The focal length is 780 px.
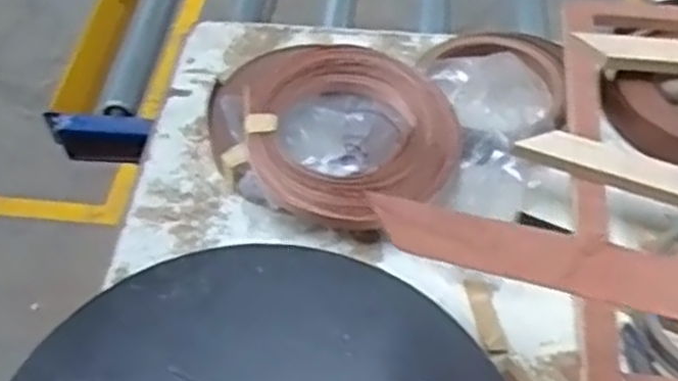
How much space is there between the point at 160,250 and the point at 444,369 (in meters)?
0.323

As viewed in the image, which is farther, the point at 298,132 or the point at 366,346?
the point at 298,132

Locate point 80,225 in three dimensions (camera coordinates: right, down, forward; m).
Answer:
(-0.656, 0.088, 1.930)

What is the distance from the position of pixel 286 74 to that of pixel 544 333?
389mm

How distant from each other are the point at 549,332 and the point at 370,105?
1.047ft

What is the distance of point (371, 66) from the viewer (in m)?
0.907

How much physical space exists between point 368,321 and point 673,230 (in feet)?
1.066

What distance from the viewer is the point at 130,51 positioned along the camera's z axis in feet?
4.471

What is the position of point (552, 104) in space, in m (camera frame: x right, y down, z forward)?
(0.244, -0.098, 0.930)

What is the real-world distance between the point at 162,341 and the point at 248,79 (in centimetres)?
32.3

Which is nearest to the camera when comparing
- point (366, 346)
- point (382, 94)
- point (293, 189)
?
point (366, 346)

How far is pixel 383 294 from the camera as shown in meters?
0.767

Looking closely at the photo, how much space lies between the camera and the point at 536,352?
0.764 meters

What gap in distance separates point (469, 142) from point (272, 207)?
9.04 inches

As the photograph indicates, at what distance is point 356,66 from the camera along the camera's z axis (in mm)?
903

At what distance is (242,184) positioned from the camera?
829mm

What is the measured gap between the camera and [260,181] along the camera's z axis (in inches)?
32.64

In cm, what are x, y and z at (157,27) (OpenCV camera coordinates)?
(-33.9, -30.1, 144.2)

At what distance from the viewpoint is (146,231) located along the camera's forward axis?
0.842 m

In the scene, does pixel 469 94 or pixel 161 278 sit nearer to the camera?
pixel 161 278

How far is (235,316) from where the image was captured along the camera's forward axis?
75.8cm

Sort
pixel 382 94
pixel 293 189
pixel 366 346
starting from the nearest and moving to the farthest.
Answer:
1. pixel 366 346
2. pixel 293 189
3. pixel 382 94

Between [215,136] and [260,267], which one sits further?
[215,136]
